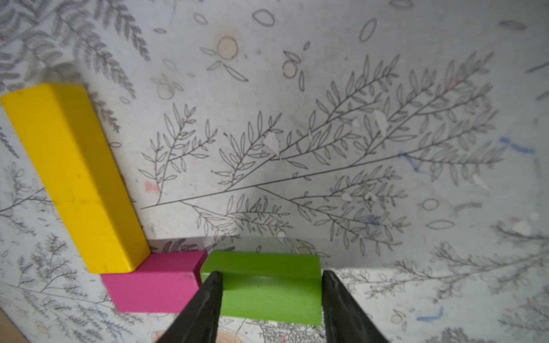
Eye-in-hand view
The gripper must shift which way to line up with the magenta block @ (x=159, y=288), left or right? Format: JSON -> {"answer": "left"}
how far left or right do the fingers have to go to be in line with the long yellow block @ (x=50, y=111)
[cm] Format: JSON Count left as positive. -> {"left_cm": 9.5}
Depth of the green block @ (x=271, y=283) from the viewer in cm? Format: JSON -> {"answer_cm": 9.3}
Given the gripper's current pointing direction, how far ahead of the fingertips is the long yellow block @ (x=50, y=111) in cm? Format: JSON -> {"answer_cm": 2.0}
